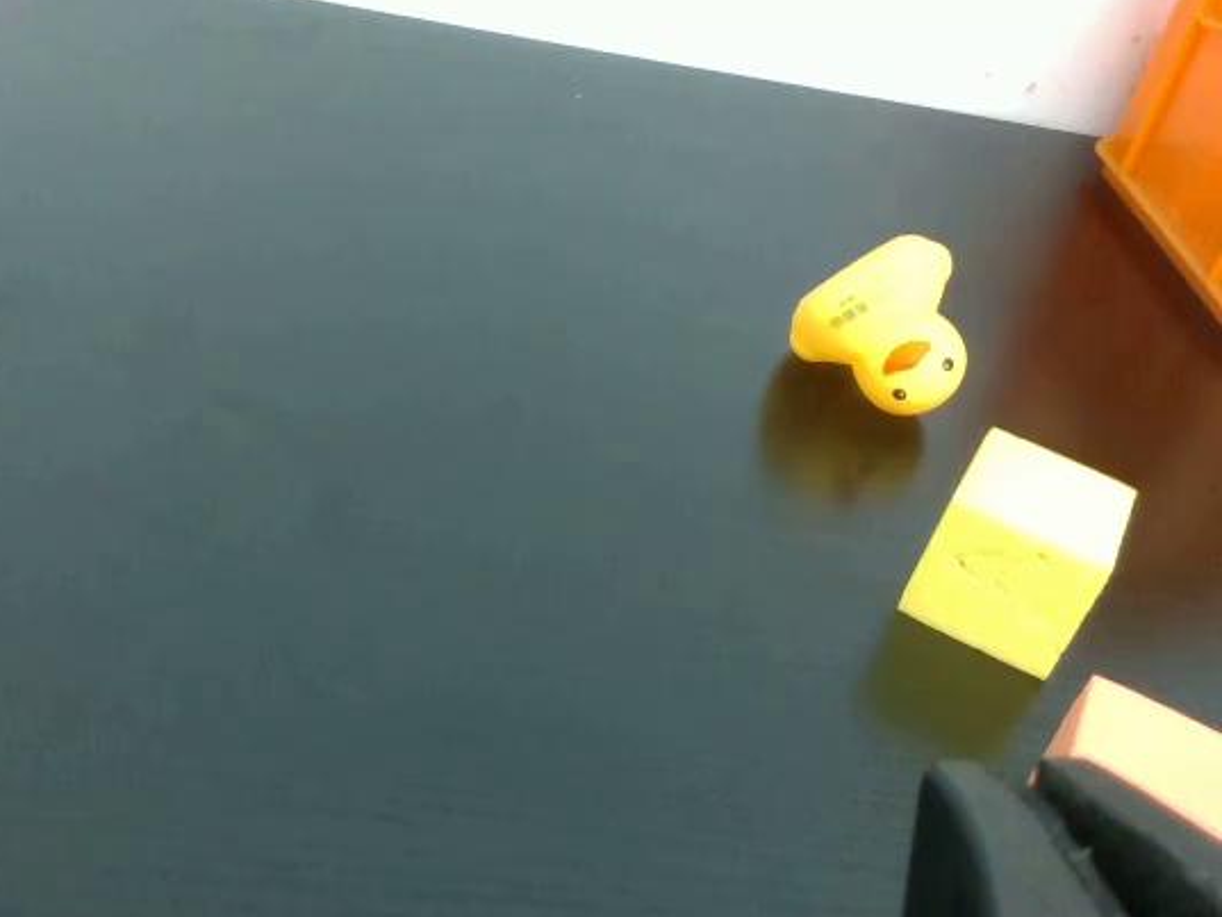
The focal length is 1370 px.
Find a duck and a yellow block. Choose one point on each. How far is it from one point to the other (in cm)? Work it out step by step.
Duck: pixel (870, 321), depth ≈ 38.9 cm
Yellow block: pixel (1018, 560), depth ≈ 31.4 cm
Offset across the image ≈ 6.6 cm
Depth offset = 38.9 - 31.4 = 7.5 cm
Distance = √(offset across the image² + depth offset²) = √(6.6² + 7.5²) = 10.0 cm
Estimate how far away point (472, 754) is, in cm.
28.0
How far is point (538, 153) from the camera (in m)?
0.489
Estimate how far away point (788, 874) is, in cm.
27.2
